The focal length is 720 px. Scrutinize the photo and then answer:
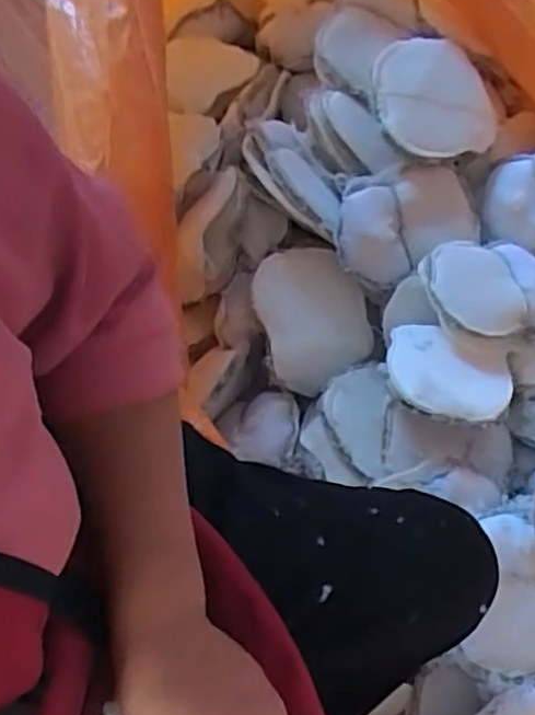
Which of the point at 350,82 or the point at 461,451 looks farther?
the point at 350,82

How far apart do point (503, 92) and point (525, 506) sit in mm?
561

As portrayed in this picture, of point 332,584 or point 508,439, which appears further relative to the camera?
point 508,439

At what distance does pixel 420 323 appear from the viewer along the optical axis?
2.873 feet

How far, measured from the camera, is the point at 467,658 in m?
0.693

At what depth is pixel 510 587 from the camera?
717 mm

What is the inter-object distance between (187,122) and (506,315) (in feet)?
1.504

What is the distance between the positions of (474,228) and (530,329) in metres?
0.156

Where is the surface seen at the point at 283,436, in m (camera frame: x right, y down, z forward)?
(0.022, 0.102, 0.898)

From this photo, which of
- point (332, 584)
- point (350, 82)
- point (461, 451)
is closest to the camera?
point (332, 584)

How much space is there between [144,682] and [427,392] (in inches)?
19.79

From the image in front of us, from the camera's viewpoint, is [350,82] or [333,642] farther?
[350,82]

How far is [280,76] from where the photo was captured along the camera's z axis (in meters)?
1.044

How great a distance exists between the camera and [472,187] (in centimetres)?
94.4

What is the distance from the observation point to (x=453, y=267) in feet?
2.824

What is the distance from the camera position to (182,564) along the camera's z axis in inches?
15.64

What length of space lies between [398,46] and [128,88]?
333 millimetres

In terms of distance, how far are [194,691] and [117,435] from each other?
0.145 meters

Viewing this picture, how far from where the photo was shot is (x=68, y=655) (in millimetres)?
348

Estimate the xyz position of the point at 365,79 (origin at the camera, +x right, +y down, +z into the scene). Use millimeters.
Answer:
(122, -326, 931)

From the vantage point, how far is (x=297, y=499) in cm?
54.4

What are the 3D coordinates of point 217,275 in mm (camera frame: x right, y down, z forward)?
(-61, -97, 946)

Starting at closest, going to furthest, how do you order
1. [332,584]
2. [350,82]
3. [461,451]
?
[332,584]
[461,451]
[350,82]
